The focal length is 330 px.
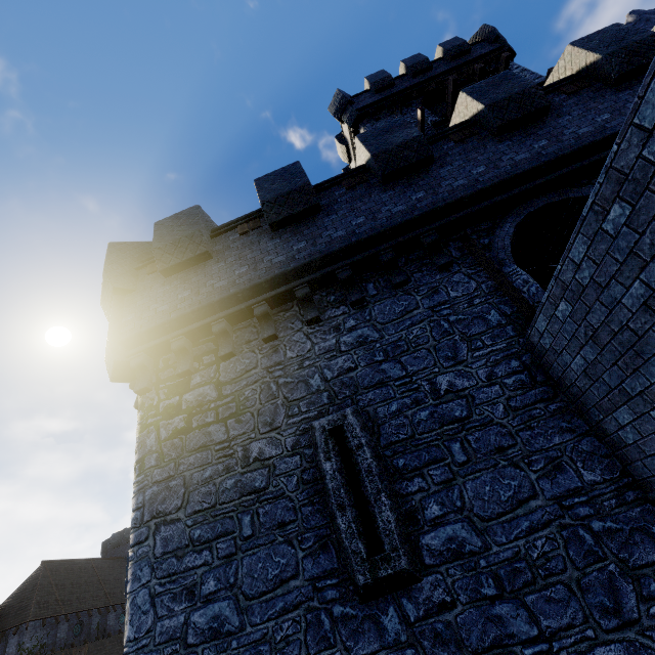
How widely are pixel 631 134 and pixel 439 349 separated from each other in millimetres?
3873

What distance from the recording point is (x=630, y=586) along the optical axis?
12.5ft

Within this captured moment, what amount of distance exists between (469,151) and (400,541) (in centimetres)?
842

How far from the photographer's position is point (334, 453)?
523 cm

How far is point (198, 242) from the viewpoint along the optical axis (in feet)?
27.0

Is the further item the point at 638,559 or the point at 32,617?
the point at 32,617

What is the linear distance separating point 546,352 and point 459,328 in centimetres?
144

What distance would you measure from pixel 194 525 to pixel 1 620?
44.6 meters

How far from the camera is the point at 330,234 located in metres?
7.69

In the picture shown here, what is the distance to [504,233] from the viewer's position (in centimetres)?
690

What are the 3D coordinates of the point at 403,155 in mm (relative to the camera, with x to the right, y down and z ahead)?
(1862, -4213, 8000)

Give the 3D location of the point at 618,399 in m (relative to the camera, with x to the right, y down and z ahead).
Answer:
(3.53, 0.88, 3.97)

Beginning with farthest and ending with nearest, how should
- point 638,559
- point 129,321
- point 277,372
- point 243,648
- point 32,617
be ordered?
point 32,617, point 129,321, point 277,372, point 243,648, point 638,559

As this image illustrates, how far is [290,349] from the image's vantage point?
6.81 m

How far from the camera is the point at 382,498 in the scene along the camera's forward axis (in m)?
4.71

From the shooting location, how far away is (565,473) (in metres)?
4.52

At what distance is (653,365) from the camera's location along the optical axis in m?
3.32

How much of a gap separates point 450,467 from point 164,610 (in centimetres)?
476

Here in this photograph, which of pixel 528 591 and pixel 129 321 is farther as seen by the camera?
pixel 129 321

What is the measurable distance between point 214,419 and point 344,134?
2251cm

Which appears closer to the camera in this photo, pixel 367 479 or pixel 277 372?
pixel 367 479

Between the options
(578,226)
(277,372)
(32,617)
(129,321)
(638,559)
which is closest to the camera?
(578,226)

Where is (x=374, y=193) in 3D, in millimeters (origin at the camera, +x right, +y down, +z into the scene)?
(1150, -3298, 8086)
